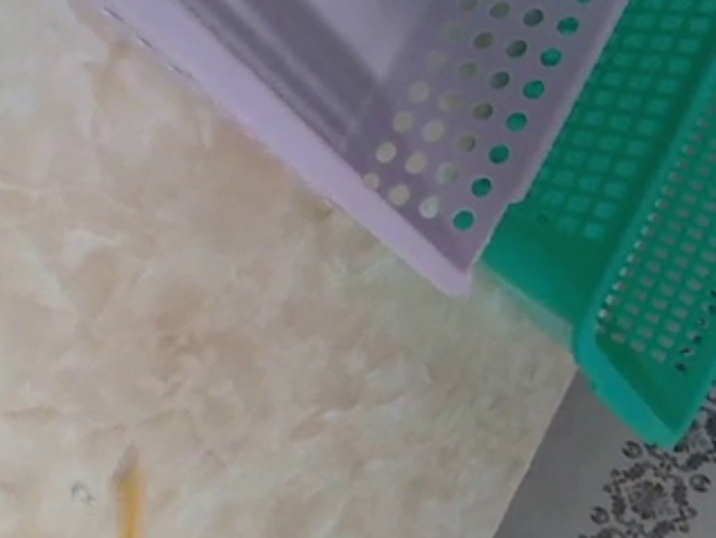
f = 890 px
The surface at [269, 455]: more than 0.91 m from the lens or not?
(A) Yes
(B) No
B
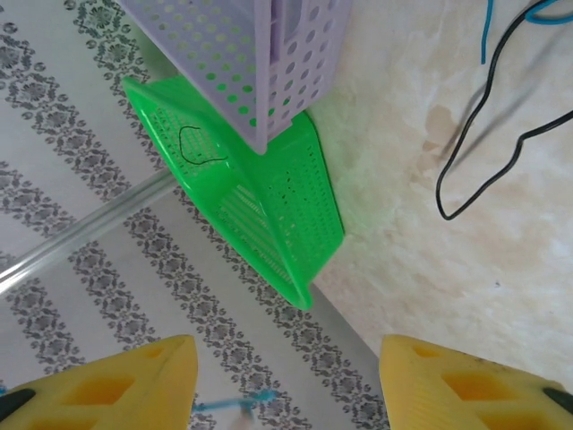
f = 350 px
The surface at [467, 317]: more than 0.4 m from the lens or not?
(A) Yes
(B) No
B
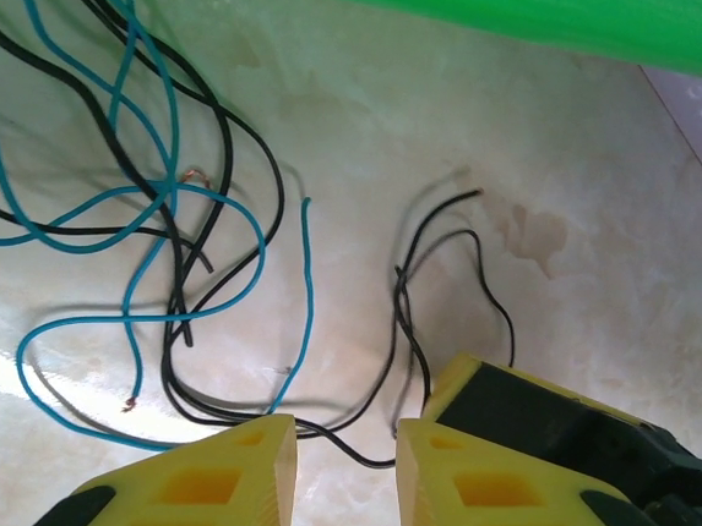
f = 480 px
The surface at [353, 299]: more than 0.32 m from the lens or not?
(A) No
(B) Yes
A
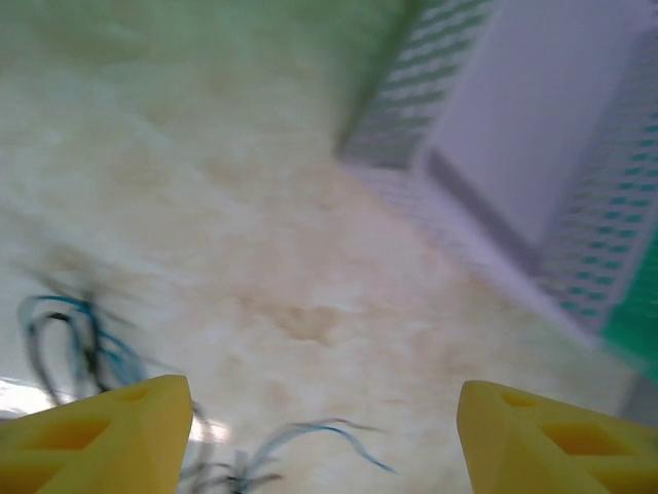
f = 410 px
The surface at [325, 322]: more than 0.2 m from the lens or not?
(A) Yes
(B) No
A
